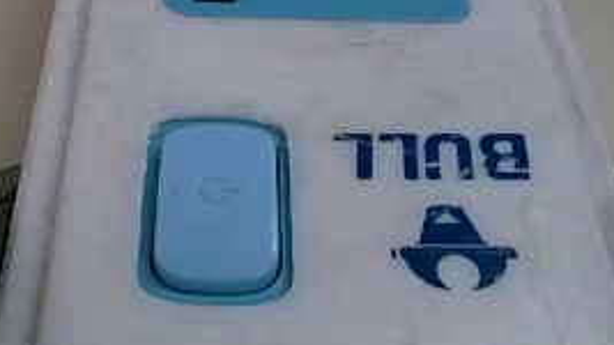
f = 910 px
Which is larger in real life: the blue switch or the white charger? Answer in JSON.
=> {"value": "white charger"}
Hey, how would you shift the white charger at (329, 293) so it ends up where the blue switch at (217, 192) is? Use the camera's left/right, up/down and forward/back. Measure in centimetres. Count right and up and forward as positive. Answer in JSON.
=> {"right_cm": -0.9, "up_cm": 0.8, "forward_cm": 0.5}
